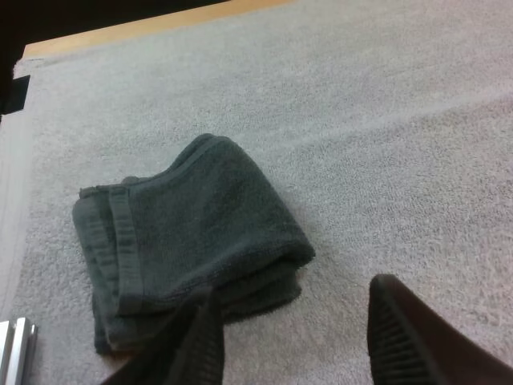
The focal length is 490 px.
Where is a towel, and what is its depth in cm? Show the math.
Position in the image: (207, 222)
Endpoints: (87, 266), (286, 207)
Size in the image = sqrt((286 - 87)^2 + (266 - 207)^2) = 208 px
Real size ≈ 14.4 cm
Depth = focal length * real size / size in the image = 490 * 14.4 / 208 = 33.9 cm
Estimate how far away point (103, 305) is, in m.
0.320
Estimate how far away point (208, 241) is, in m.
0.350
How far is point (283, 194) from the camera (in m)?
0.419
